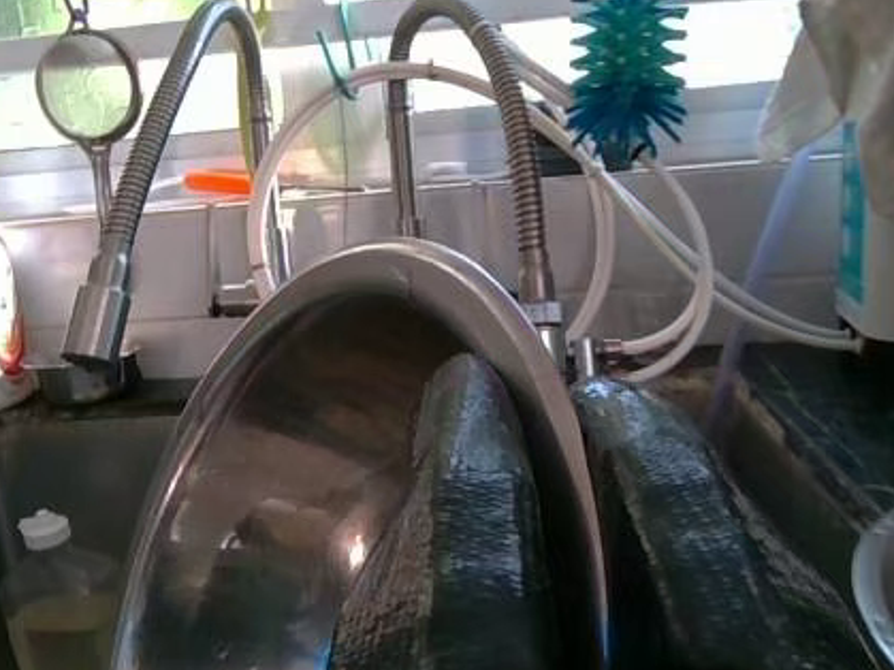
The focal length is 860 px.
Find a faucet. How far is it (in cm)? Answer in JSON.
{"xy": [97, 327], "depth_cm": 38.5}
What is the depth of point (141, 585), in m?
0.181
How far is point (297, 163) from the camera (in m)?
0.618
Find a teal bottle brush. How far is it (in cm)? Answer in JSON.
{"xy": [628, 92], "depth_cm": 41.6}
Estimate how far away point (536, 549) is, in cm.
6.6
